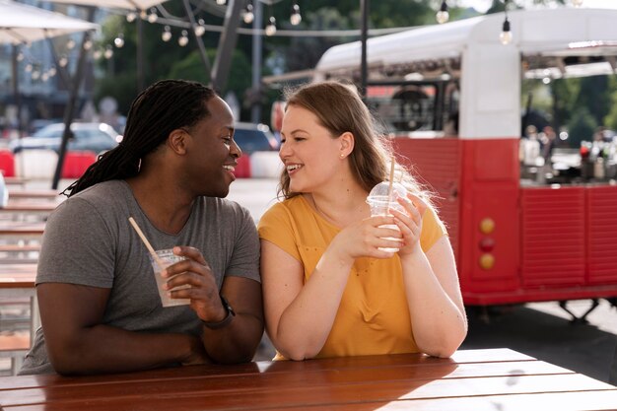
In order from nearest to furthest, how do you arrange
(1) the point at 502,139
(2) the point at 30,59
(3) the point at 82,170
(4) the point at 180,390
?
(4) the point at 180,390, (1) the point at 502,139, (2) the point at 30,59, (3) the point at 82,170

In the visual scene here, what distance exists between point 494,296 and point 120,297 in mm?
5848

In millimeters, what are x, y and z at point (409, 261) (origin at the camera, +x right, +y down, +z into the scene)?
(316, 176, 3115)

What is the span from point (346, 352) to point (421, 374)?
0.41 metres

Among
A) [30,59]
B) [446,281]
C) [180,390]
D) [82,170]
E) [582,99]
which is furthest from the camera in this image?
[582,99]

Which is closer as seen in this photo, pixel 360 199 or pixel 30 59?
pixel 360 199

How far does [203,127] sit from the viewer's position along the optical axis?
3125 millimetres

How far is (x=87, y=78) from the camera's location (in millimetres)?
79000

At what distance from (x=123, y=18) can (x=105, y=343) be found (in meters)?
51.5

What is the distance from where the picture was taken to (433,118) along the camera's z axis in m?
10.3

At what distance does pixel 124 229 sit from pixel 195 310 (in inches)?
13.0

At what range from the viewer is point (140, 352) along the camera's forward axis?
2.93 metres

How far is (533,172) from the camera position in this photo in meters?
8.99

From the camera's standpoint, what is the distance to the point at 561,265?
28.5 ft

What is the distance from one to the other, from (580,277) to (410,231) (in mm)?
6213

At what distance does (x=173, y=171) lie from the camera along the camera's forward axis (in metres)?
3.12

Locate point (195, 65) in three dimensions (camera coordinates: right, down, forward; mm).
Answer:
(-5209, -6460, 45906)

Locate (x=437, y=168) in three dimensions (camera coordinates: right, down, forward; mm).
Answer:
(1170, -341, 9047)

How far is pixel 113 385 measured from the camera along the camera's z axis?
274 centimetres

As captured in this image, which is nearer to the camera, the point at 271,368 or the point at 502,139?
the point at 271,368

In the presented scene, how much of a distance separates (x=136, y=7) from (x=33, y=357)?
7.52m

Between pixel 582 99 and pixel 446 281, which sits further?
pixel 582 99

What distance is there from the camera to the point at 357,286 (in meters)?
3.33
